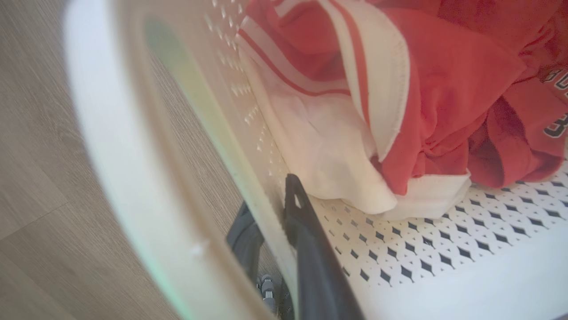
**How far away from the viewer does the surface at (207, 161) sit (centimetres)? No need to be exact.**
Depth: 23cm.

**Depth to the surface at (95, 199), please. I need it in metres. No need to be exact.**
Estimated at 0.23m.

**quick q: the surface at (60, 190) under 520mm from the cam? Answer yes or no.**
yes

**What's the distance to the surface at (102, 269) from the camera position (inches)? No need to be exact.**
Roughly 10in.

